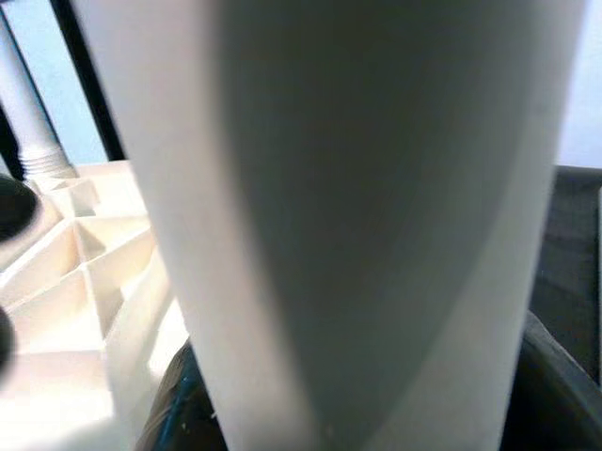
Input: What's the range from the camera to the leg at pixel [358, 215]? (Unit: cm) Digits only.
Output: 4.5
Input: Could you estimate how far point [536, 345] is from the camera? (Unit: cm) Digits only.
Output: 6.5
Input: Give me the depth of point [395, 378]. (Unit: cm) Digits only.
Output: 5.4
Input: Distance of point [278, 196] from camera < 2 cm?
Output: No.
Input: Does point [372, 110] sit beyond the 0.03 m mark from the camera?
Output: Yes.
